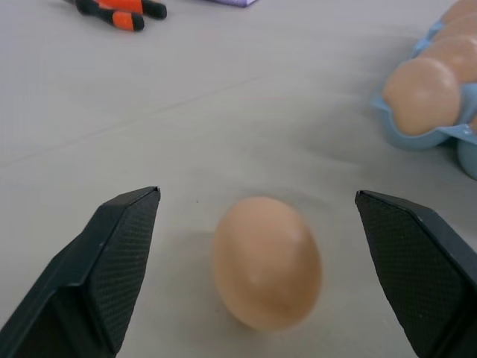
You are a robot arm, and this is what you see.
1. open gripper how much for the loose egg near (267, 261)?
Roughly 37 mm
